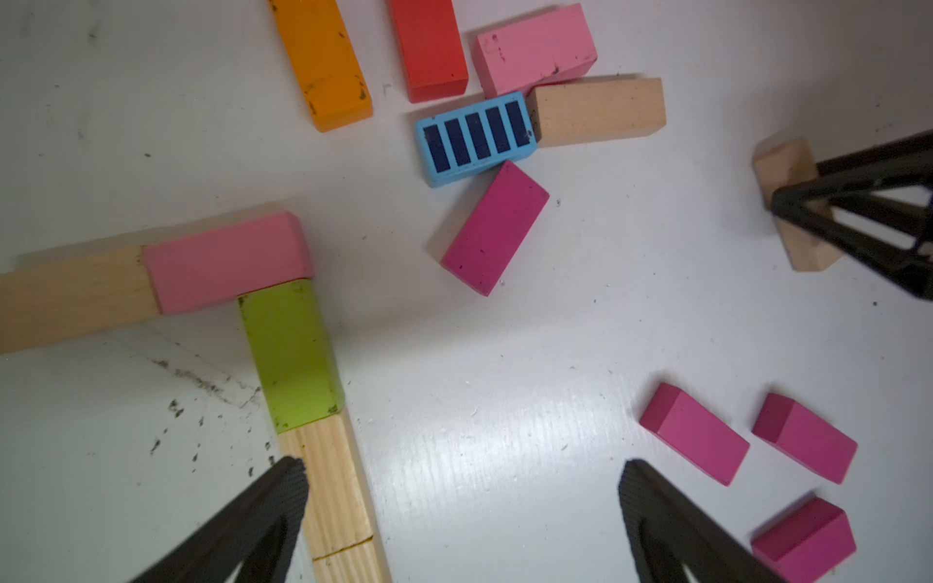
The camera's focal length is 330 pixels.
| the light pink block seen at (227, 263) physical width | 2.9 centimeters |
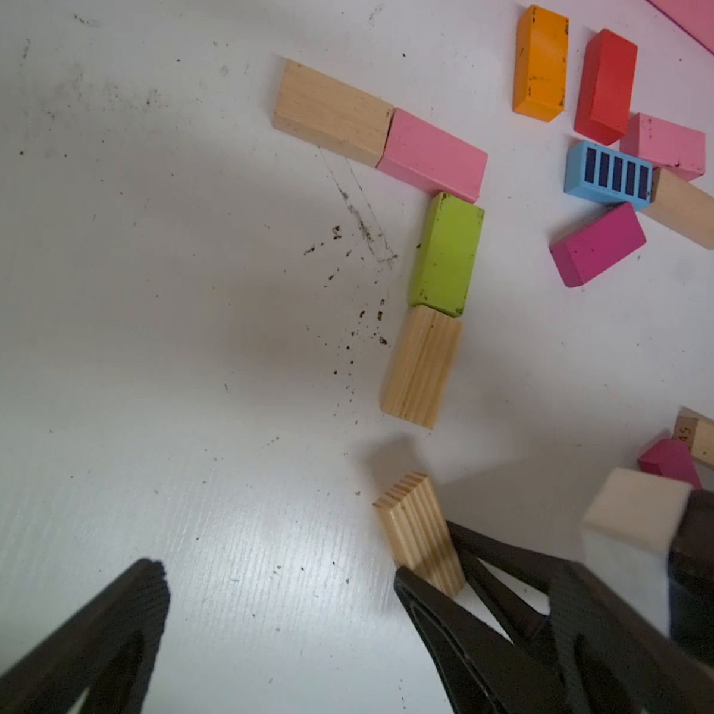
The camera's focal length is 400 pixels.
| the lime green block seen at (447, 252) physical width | 3.3 centimeters |
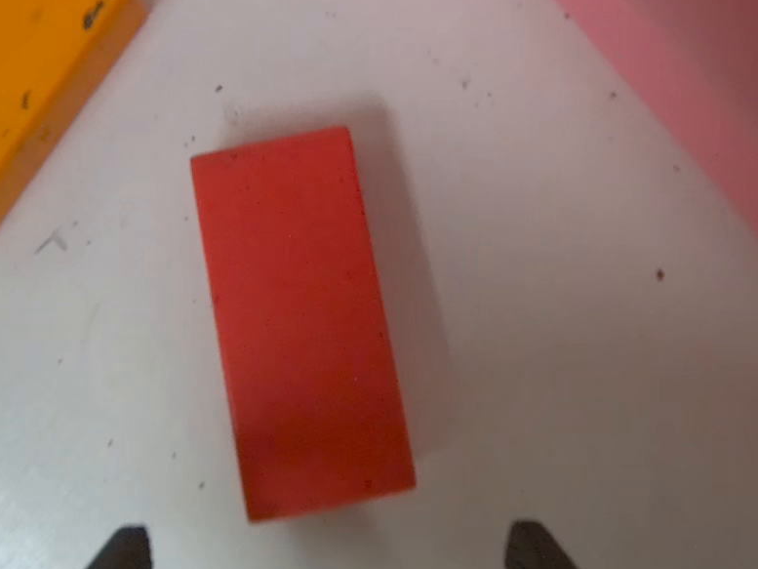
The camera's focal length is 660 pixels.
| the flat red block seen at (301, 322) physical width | 3.0 centimeters |
